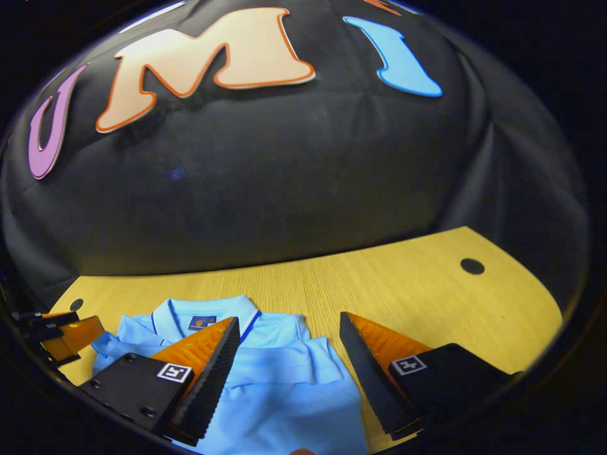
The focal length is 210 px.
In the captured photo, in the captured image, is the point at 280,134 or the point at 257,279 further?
the point at 257,279

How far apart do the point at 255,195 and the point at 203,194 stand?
0.269 feet

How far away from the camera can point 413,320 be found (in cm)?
21.0

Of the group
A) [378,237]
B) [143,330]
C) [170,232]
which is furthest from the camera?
[378,237]

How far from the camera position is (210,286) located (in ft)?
1.02

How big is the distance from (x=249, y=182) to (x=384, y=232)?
282 millimetres

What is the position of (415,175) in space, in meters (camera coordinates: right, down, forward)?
(0.224, -0.116, 0.344)

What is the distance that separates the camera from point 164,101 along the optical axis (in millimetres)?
182

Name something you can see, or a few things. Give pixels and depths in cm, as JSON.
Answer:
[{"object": "shirt", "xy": [287, 385], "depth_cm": 14.3}, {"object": "collar", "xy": [202, 307], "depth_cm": 25.7}]

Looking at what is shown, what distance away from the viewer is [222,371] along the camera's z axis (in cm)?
7.5

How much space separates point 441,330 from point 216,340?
0.26m

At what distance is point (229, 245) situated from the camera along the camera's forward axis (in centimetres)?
33.1

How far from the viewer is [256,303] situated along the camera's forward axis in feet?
0.90

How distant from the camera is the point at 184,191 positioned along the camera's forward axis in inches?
10.45

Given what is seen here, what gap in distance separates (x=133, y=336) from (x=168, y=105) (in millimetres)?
395

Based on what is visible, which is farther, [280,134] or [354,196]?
[354,196]

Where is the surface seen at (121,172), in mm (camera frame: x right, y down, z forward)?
(-290, -105, 213)

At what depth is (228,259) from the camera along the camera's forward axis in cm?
34.5
